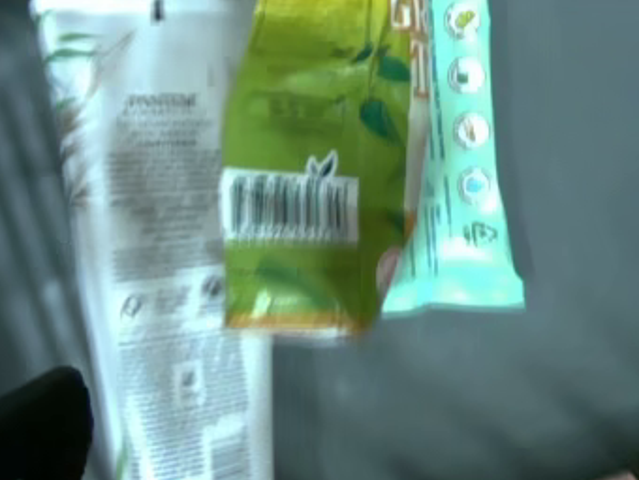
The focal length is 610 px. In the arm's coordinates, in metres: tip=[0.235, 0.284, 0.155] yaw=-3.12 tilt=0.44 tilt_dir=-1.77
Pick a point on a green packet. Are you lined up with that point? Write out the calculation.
Green packet: pixel (455, 272)
Where the gripper would land: (359, 307)
Offset right in the picture ≈ 0.036 m
Offset up in the picture ≈ 0.000 m
Picture right, in the arm's axes = (cos(yaw), sin(yaw)) = (cos(-3.12), sin(-3.12)) = (-1.000, -0.022)
Picture up, in the arm's axes = (-sin(yaw), cos(yaw)) = (0.022, -1.000)
Move = offset right × picture right + offset up × picture up = 0.036 × (-1.000, -0.022) + 0.000 × (0.022, -1.000) = (-0.036, -0.001) m
Target = tip + move = (0.235, 0.284) + (-0.036, -0.001) = (0.199, 0.283) m
Length of the move = √((-0.036)² + (-0.001)²) = 0.036 m
Lined up (within 0.02 m)? 0.036 ≥ 0.02, so no
